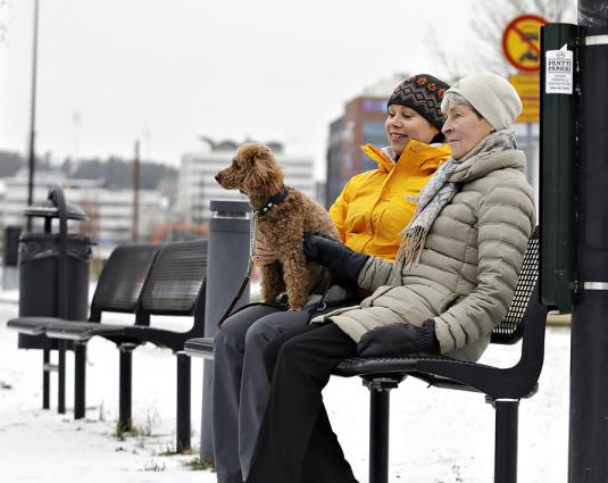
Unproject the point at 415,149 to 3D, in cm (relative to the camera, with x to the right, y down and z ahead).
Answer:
(44, -36, 550)

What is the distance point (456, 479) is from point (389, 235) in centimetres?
152

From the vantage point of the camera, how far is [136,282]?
837 centimetres

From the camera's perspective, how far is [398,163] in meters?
5.52

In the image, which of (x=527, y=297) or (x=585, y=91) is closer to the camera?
(x=585, y=91)

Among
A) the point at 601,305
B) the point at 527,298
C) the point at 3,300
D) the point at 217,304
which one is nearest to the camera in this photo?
the point at 601,305

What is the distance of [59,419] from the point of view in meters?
8.41

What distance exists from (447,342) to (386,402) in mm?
1045

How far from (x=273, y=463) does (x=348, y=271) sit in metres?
0.85

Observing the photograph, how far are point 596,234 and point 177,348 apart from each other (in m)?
3.59

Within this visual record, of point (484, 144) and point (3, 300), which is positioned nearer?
point (484, 144)

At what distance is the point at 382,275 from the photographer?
5.09 metres

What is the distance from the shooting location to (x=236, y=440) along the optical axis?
517cm

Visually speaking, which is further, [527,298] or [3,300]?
[3,300]

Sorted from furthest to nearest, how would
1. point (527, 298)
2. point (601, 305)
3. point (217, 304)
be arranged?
point (217, 304)
point (527, 298)
point (601, 305)

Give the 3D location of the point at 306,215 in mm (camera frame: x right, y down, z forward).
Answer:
(9, -99, 5286)

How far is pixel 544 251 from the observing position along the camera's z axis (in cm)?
405

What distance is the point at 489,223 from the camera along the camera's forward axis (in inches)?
184

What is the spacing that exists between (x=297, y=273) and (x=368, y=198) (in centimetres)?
53

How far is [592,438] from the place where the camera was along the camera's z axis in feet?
13.1

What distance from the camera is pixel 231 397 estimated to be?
17.1 ft

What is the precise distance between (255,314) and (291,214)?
0.41 metres

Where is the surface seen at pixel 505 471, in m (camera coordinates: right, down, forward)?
(0.65, 0.74, 4.57)
